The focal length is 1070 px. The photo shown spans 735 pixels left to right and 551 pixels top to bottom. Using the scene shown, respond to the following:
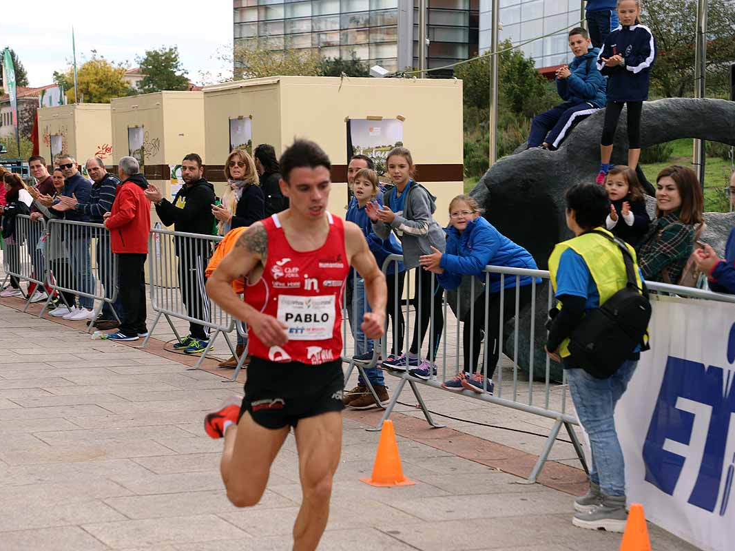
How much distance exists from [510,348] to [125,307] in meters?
5.20

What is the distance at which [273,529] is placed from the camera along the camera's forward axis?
18.5 feet

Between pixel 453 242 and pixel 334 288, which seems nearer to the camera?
pixel 334 288

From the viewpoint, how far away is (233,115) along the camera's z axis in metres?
16.6

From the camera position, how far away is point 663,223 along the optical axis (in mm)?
7142

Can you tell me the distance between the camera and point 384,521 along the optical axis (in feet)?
19.1

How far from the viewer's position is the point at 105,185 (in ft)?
44.2

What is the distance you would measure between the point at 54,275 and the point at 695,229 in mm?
9912

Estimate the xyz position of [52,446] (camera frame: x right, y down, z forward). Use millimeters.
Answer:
(-2213, 1201, 7481)

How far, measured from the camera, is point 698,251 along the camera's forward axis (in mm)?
5647

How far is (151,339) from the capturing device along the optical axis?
13007 mm

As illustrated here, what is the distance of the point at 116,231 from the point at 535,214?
4863 mm

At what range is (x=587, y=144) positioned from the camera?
11029mm

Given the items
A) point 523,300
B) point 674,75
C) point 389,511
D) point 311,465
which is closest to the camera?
point 311,465

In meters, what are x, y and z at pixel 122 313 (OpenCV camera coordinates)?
(-3.12, 0.49, 13.58)

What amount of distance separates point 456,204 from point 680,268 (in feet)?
5.84

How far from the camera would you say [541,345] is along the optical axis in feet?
32.3

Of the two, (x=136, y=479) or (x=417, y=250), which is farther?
(x=417, y=250)

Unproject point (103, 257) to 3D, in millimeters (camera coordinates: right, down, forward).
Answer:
(-3257, -225, 13171)

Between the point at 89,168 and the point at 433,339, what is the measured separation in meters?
6.61

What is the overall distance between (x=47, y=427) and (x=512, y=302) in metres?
3.63

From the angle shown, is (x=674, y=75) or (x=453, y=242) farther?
(x=674, y=75)

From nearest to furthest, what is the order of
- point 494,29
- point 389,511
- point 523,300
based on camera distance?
point 389,511
point 523,300
point 494,29
